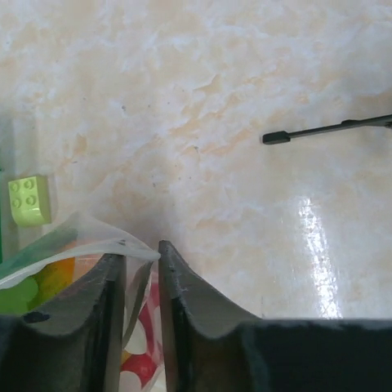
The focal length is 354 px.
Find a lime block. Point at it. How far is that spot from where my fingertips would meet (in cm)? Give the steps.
Where the fingertips would meet: pixel (142, 247), depth: about 14.9 cm
Lime block: pixel (28, 200), depth: about 34.6 cm
Forward = object depth - fingertip depth = 34.6 - 14.9 = 19.7 cm
Right of the fingertips: about -11.7 cm
Down from the fingertips: about -1.9 cm
Straight-line distance = sqrt(forward^2 + right^2 + down^2) = sqrt(19.7^2 + (-11.7)^2 + (-1.9)^2) = 23.0 cm
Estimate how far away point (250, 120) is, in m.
0.324
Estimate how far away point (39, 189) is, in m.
0.350
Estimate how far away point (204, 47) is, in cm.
33.8
